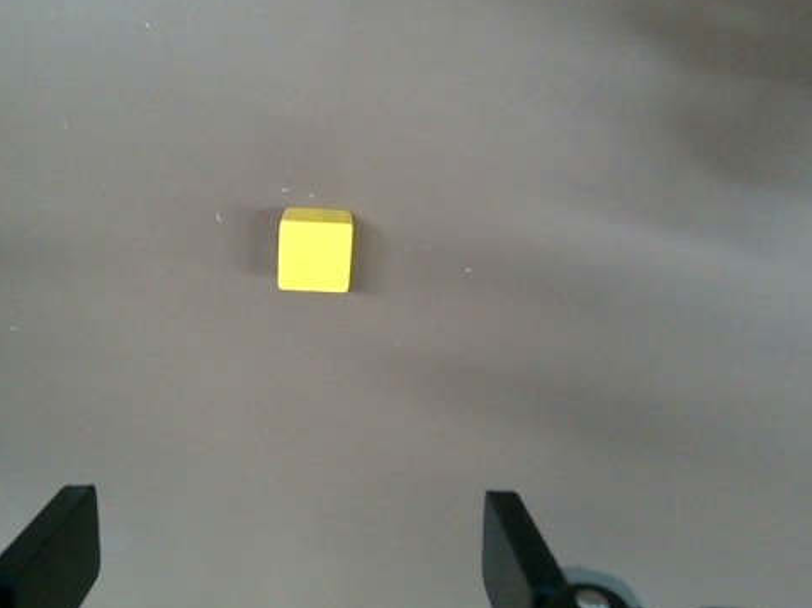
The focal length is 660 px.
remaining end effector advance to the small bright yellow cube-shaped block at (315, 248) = 0.289 metres
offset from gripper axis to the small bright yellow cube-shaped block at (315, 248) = 0.004 metres to the left, 0.039 metres up
